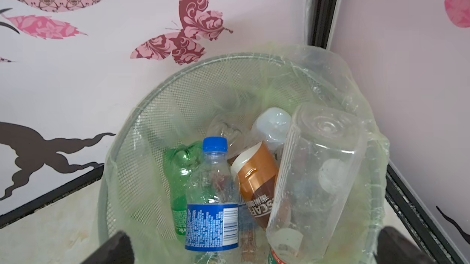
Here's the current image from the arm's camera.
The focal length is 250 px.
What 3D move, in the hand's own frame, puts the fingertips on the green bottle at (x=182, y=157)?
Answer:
left: 8.7 centimetres, then down: 12.3 centimetres, then forward: 19.5 centimetres
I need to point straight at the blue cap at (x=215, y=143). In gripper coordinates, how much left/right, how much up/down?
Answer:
left: 4.3 centimetres, then down: 9.5 centimetres
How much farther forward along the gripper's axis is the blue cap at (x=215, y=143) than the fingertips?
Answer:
18.6 centimetres
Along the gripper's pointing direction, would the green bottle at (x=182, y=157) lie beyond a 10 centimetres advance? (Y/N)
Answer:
Y
